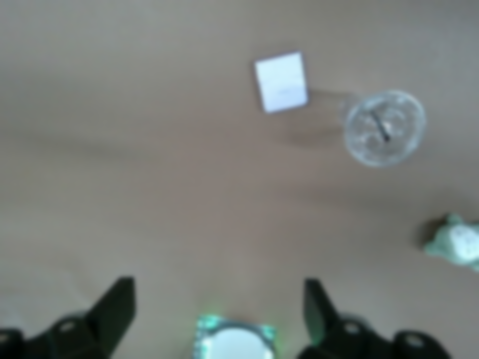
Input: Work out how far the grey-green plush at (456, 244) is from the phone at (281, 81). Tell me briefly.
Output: Going straight from the grey-green plush at (456, 244) to the phone at (281, 81) covers 42.9 cm.
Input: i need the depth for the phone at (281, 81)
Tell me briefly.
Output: Along the camera's viewing axis, the phone at (281, 81) is 48.2 cm out.
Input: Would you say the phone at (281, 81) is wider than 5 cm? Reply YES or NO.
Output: YES.
